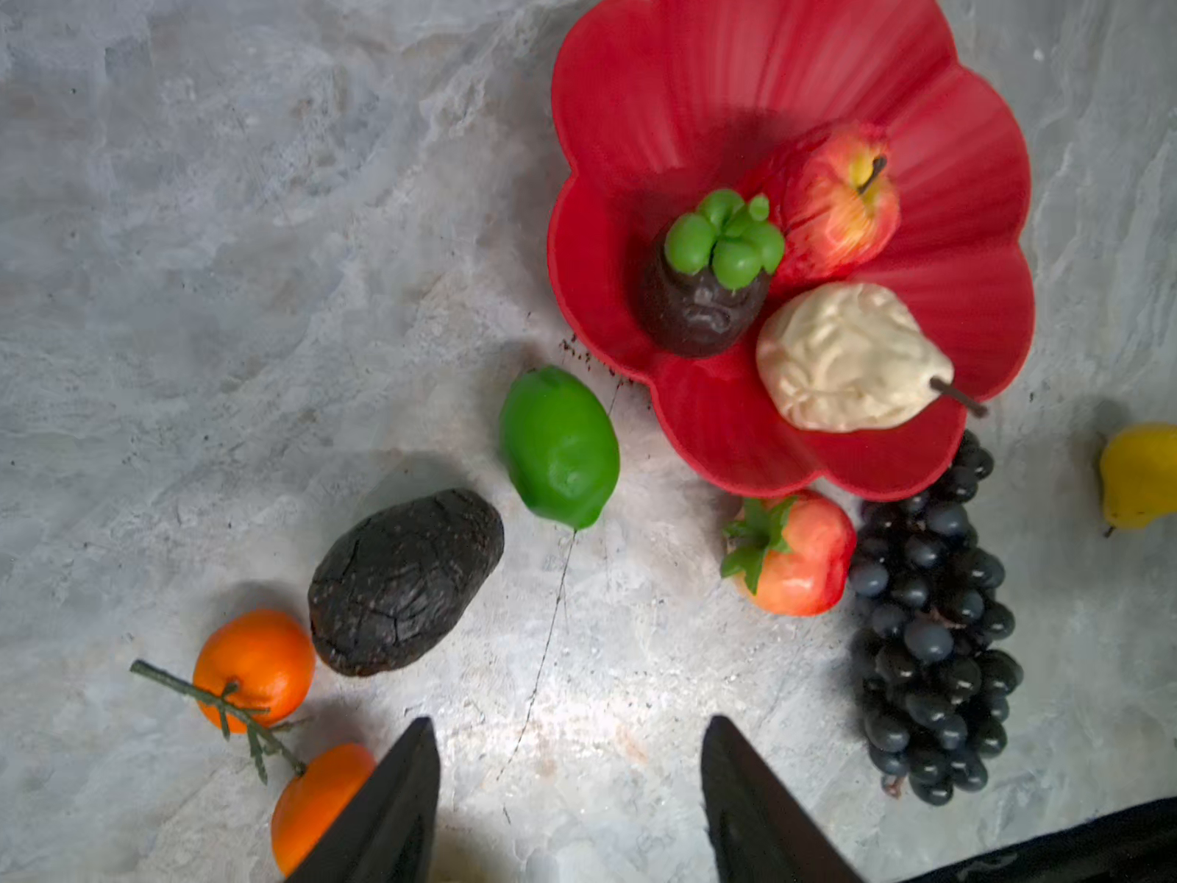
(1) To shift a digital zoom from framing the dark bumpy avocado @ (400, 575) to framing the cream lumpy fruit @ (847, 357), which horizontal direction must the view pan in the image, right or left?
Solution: Right
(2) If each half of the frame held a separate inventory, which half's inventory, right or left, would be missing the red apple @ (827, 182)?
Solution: Left
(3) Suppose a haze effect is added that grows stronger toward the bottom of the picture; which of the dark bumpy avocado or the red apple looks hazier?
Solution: The dark bumpy avocado
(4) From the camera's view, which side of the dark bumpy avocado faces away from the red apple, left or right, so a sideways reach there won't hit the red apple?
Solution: Left
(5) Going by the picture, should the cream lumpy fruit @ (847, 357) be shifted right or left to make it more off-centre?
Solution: Right
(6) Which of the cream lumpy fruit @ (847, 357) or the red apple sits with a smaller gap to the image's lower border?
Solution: The cream lumpy fruit
